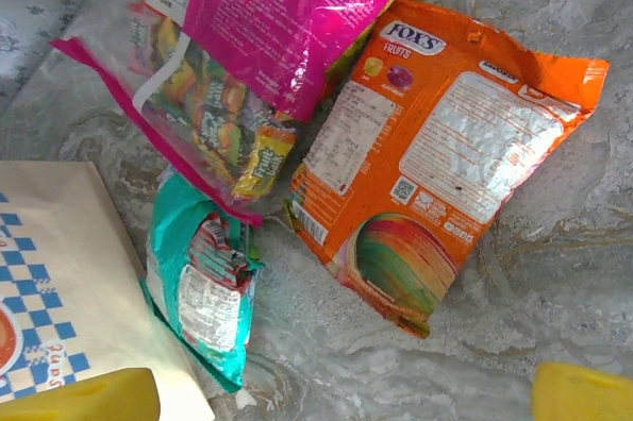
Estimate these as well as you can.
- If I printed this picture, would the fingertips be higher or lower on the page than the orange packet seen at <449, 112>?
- The fingertips are lower in the picture.
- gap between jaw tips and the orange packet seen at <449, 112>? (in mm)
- The Euclidean distance from the gripper fingertips to the orange packet seen at <449, 112> is 159 millimeters.
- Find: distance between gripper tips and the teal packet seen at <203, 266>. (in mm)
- The teal packet seen at <203, 266> sits 206 millimeters from the gripper's fingertips.
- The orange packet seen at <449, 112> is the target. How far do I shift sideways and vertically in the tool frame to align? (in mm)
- The sideways and vertical offset from the gripper's axis to the orange packet seen at <449, 112> is 54 millimeters right and 36 millimeters up.
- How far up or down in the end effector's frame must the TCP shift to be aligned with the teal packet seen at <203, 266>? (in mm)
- The gripper's vertical error to the teal packet seen at <203, 266>, expressed in its own frame, is 69 millimeters down.
